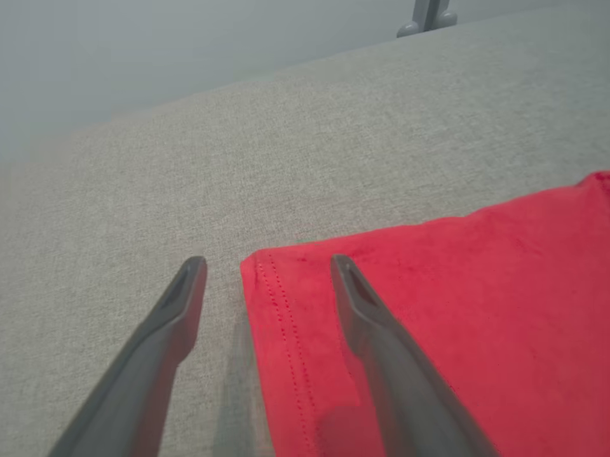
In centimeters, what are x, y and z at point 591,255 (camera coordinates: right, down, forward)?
(12.0, 1.1, 13.7)

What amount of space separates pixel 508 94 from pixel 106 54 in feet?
1.621

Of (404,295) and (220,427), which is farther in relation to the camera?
(404,295)

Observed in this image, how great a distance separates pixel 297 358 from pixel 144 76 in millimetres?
505

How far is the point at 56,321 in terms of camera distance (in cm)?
14.7

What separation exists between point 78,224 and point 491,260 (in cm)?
23.0

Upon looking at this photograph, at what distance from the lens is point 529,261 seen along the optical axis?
139 mm

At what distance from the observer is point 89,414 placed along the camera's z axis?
0.050 meters

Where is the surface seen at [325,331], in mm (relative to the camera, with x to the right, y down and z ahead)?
(8, 43, 129)

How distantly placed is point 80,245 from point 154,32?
38.9cm

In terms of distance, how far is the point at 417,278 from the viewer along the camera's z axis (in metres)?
0.142

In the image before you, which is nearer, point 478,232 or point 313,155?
point 478,232

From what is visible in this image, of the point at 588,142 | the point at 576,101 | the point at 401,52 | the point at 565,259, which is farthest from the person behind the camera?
the point at 401,52

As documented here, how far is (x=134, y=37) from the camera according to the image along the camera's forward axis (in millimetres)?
419

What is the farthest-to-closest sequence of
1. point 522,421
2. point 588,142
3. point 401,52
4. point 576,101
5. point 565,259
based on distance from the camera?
point 401,52 → point 576,101 → point 588,142 → point 565,259 → point 522,421

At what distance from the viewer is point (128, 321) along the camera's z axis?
143mm

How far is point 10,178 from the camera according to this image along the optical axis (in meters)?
0.230

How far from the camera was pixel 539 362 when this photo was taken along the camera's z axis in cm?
11.7

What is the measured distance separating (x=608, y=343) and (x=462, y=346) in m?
0.052

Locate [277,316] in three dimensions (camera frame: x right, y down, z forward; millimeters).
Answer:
(-12, 38, 131)

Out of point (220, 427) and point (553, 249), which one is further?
point (553, 249)

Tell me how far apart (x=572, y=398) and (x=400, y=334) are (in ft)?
0.285

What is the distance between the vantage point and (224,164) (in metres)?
0.200
